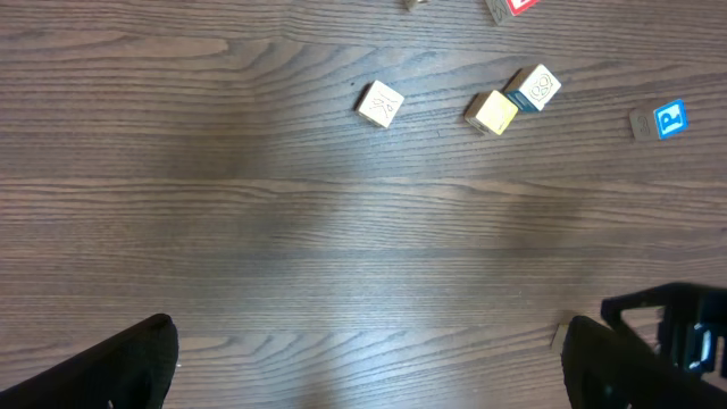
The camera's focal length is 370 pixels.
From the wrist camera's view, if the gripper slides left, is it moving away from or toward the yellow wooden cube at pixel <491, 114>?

away from

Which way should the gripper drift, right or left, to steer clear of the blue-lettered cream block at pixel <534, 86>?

left

